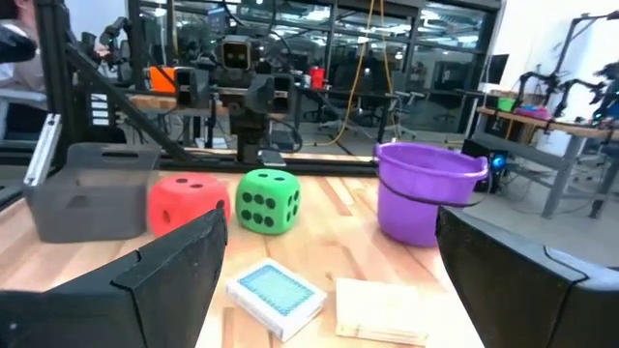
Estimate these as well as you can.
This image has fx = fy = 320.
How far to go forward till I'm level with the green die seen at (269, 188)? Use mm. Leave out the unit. 315
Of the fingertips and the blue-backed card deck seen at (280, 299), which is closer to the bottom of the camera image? The blue-backed card deck seen at (280, 299)
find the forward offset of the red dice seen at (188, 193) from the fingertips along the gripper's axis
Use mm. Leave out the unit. 262
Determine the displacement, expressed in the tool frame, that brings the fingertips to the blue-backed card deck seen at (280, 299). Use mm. left 37; down 182; forward 161
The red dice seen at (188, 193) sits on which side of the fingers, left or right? left
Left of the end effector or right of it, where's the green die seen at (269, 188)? left
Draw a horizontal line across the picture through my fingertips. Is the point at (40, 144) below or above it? Above
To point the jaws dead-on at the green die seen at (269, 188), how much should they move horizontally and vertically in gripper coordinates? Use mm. left 64; down 124
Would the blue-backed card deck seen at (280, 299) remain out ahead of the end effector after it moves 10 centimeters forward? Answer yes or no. Yes
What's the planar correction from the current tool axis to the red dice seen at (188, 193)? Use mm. left 159; down 109
